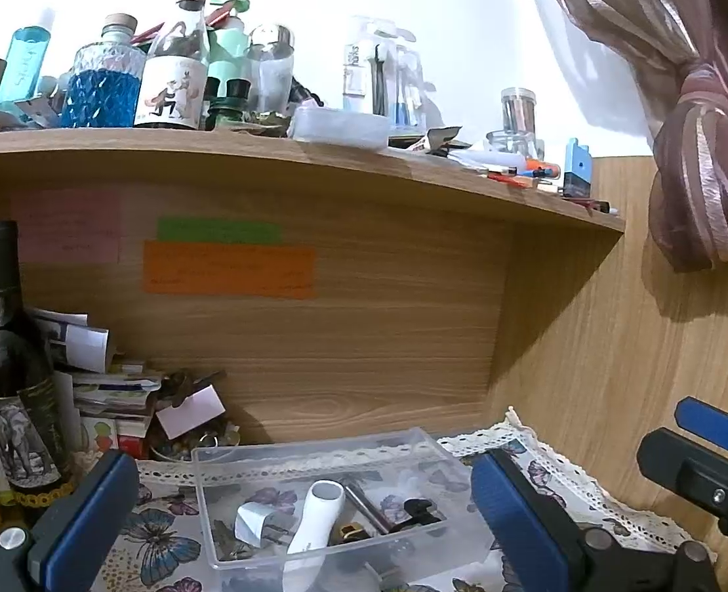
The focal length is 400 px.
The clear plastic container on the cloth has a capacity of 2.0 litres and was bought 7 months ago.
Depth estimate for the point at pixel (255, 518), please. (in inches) 11.9
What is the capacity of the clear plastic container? 2.0 litres
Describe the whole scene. A clear plastic container with several small items sits on a patterned cloth in a wooden nook. Above it, a curved wooden shelf is crowded with bottles and other small things, and paper notes are stuck to the back panel. A dark bottle and a stack of papers stand on the left, and a gathered sheer curtain hangs at the upper right.
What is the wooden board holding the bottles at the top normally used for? It is used for storing and displaying things up off the surface below.
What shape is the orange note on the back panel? A wide rectangle
